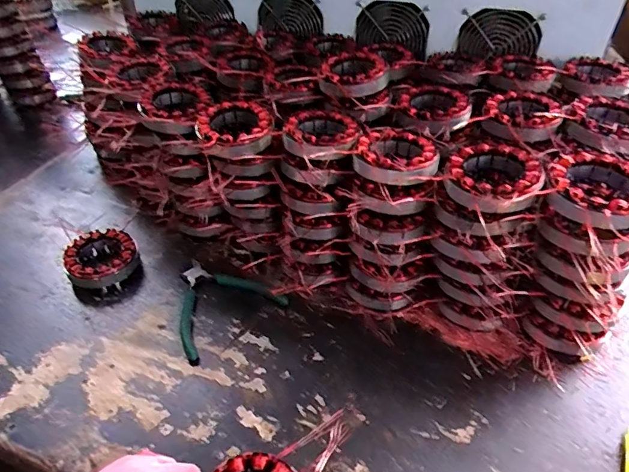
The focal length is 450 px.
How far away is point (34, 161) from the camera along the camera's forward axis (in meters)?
0.835

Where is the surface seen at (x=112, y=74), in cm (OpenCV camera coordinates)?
(-26.4, -21.1, 58.9)

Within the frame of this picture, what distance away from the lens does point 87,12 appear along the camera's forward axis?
68.95 inches

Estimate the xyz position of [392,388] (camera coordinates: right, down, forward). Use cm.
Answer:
(7.9, 15.4, 45.5)

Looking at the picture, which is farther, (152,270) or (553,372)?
(152,270)

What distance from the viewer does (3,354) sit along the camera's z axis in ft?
1.599

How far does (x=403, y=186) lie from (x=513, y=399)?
0.241m

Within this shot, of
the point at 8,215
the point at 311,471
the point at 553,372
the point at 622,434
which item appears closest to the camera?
the point at 311,471

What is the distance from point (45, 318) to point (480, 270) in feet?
1.630

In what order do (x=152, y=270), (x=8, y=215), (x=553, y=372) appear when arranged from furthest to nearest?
(x=8, y=215), (x=152, y=270), (x=553, y=372)

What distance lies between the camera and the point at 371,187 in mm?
466

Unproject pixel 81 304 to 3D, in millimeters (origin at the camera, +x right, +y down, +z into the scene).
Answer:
(-288, 84, 558)

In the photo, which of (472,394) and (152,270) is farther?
(152,270)

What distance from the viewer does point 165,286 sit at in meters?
0.574

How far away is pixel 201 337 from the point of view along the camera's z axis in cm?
50.7

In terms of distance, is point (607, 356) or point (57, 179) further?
point (57, 179)

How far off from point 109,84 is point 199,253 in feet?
0.836

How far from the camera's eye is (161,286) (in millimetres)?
578

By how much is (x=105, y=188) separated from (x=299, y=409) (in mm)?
473

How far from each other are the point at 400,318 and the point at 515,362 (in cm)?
13.0

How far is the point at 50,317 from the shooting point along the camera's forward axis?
53.6cm

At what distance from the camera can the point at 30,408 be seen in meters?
0.440

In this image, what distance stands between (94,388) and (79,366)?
0.118 feet
